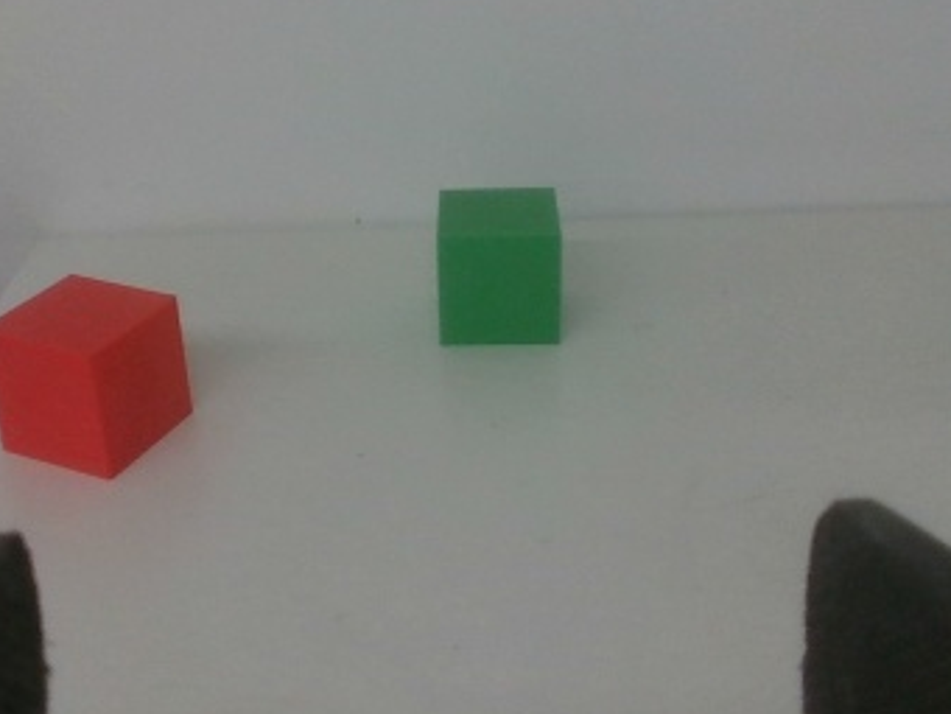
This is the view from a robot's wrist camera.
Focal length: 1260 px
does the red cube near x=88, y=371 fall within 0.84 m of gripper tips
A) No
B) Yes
B) Yes
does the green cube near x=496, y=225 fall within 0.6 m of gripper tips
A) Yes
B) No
A) Yes
